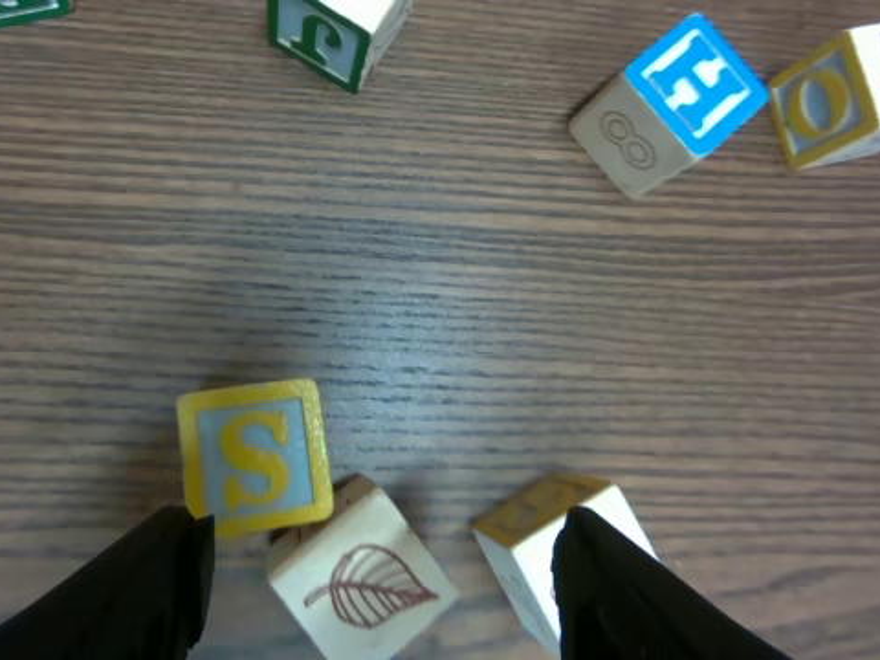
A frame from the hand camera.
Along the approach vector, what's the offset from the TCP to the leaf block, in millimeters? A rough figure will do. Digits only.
17
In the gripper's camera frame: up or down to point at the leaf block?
down
